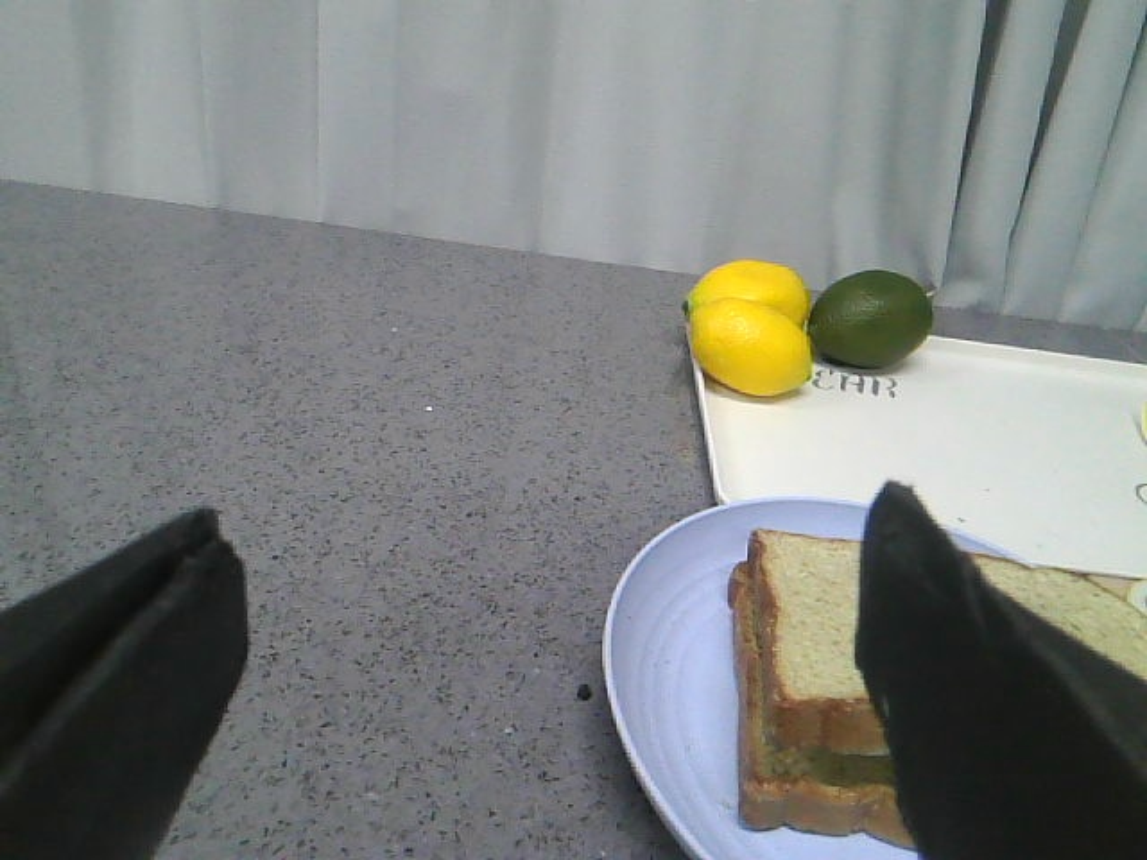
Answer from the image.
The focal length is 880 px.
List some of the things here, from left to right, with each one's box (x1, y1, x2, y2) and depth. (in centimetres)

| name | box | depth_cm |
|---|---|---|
| white curtain | [0, 0, 1147, 330] | 67.8 |
| light blue plate | [602, 498, 918, 860] | 34.2 |
| yellow lemon | [686, 260, 810, 326] | 57.5 |
| yellow lemon | [690, 297, 812, 396] | 52.7 |
| white cutting board | [694, 337, 1147, 577] | 53.6 |
| sandwich | [729, 530, 1147, 846] | 27.5 |

